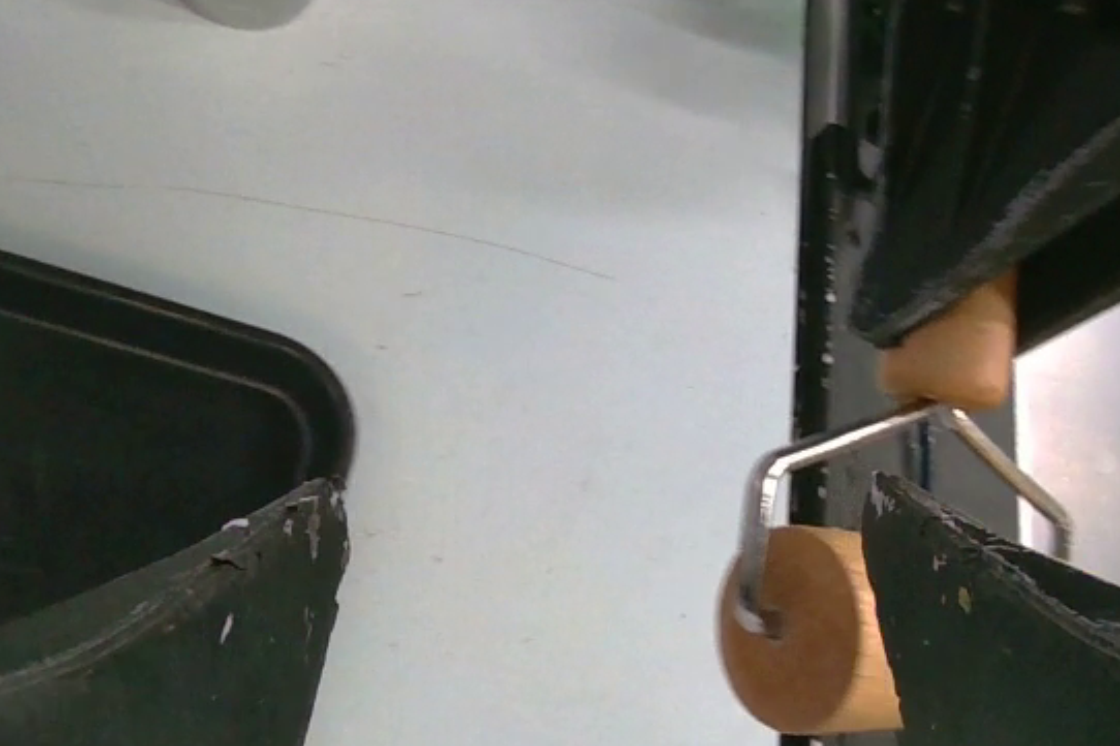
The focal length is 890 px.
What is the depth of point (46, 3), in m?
0.340
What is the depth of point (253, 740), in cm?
11.0
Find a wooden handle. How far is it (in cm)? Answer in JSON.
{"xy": [813, 682], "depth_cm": 16.5}
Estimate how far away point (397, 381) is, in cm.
36.0
